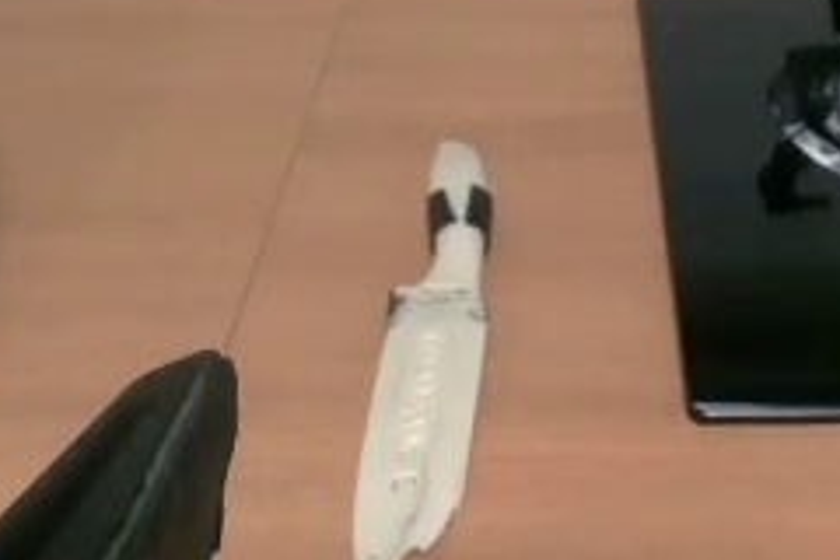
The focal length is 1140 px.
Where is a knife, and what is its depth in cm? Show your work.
Location: (421, 411)
Endpoints: (383, 357), (479, 373)
Size in pixels = sqrt((479 - 383)**2 + (373 - 357)**2) = 97 px
Actual size ~ 3.7 cm
Depth = focal length * actual size / size in pixels = 1140 * 3.7 / 97 = 43.5 cm
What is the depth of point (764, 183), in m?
0.531
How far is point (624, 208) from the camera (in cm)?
52.0
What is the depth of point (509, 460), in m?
0.414
